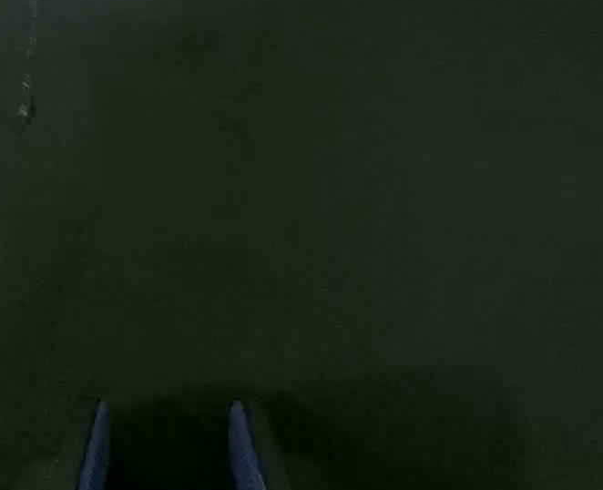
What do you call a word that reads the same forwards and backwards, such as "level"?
A word like that is called a palindrome.
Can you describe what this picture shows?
It shows a dim, nearly empty dark surface with the blue ridged tips of a gripper at the bottom, a shadow near them, and a faint pale streak in the upper left corner.
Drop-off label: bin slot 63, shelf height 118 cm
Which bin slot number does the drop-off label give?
Slot 63
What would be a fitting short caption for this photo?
Gripper over a dark, bare surface
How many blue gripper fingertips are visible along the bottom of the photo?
Two
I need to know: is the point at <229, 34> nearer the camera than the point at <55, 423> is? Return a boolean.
False
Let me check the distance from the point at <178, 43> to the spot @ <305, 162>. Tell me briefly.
Straight line: 0.059 m.
